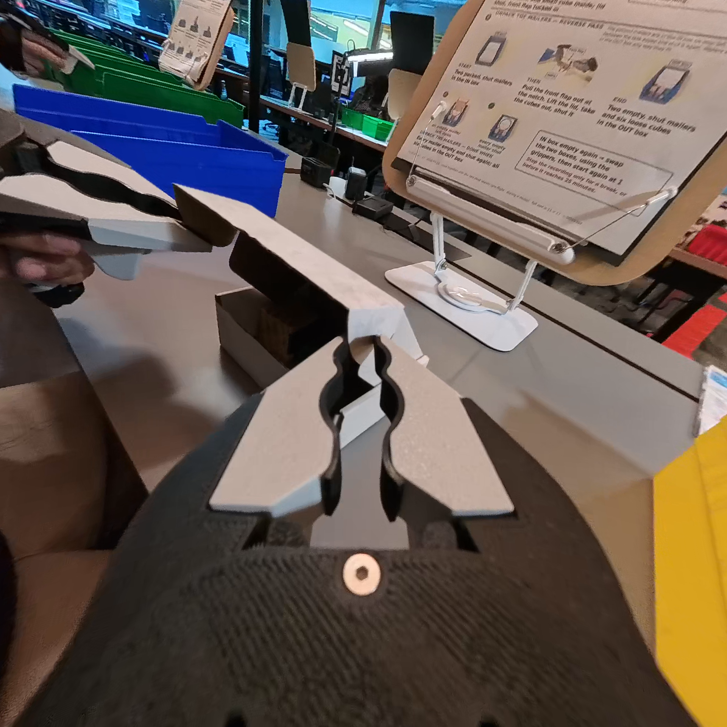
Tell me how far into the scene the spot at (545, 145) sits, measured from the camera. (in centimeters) Depth: 31.5 centimeters.
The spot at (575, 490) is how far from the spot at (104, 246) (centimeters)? Roughly 40.2 centimeters.
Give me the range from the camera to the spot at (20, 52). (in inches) Roughly 21.5 inches.
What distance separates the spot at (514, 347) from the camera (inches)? Depth: 16.3 inches.
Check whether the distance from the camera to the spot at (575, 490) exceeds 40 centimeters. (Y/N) N
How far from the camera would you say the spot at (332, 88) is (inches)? Somewhere near 86.7 inches.
